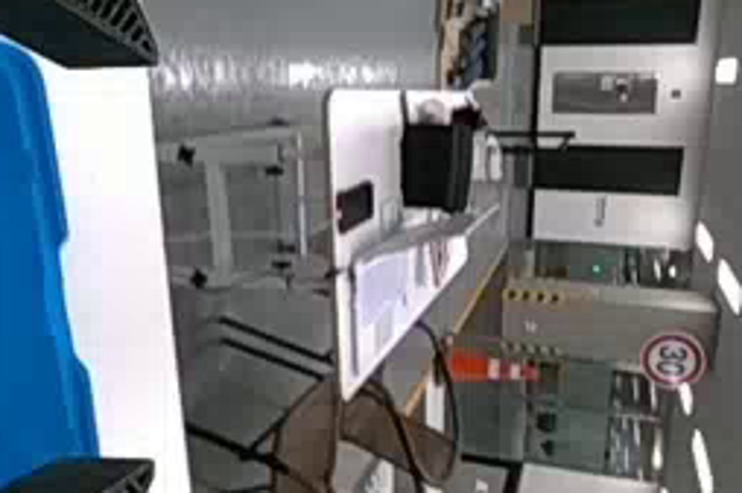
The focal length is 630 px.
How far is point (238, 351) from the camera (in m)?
2.20
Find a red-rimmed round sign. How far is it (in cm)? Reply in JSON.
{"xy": [670, 357], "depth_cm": 476.7}
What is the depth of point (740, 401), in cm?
635.9
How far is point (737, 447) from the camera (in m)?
6.30
